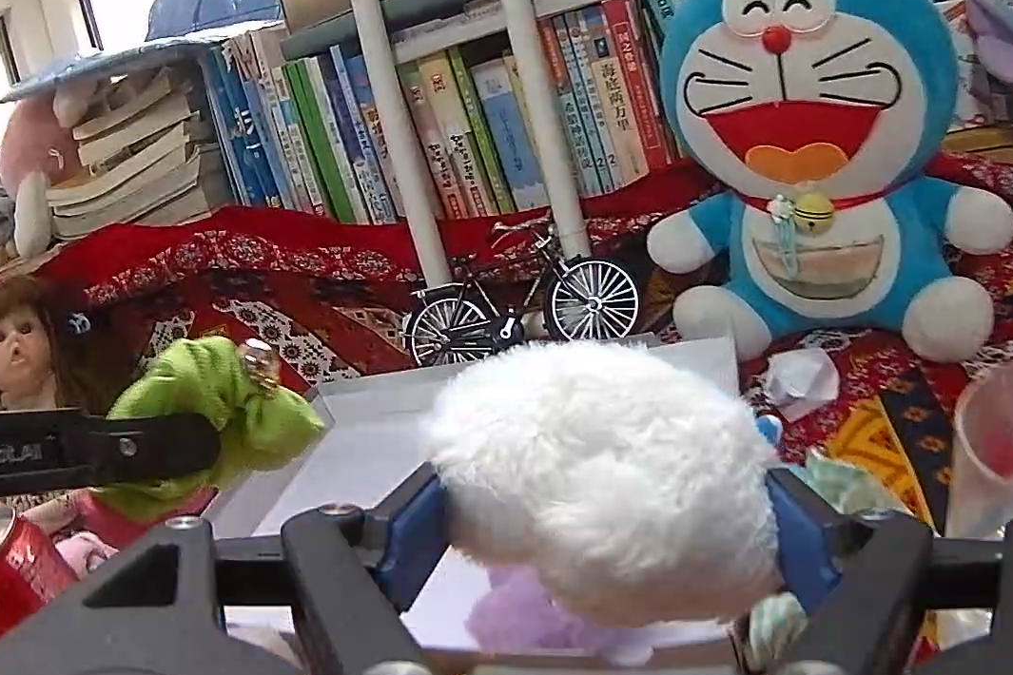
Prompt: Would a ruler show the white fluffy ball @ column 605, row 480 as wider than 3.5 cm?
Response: yes

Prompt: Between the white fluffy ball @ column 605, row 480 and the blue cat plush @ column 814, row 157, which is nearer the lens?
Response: white fluffy ball

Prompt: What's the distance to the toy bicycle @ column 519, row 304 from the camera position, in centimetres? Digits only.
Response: 51.9

